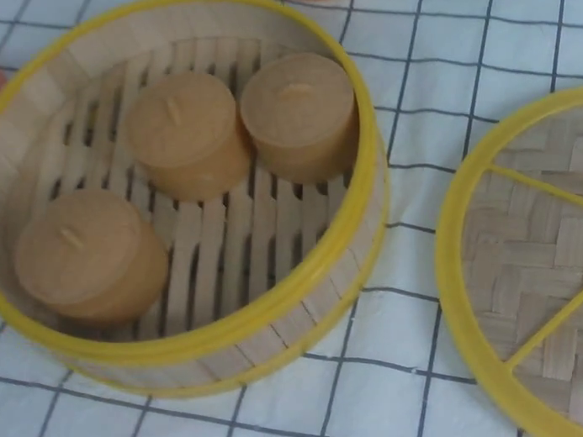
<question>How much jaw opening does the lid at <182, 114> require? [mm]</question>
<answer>roughly 60 mm</answer>
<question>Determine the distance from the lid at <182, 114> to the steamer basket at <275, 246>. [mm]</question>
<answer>roughly 88 mm</answer>
